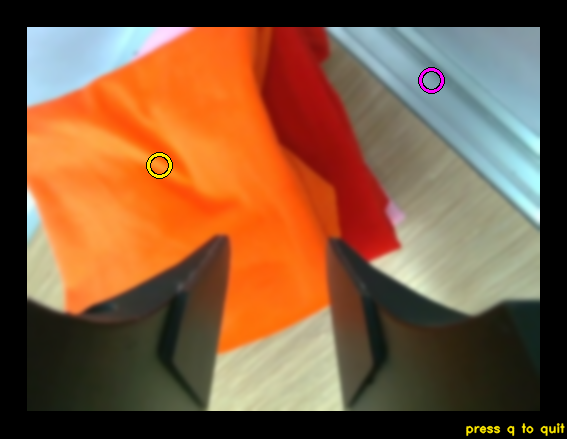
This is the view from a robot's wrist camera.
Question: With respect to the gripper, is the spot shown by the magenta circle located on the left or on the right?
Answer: It's right for the spot shown by the magenta circle.

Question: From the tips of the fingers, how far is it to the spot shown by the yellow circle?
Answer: 12.9 cm.

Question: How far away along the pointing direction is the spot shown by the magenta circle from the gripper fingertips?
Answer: 16.3 cm in the pointing direction.

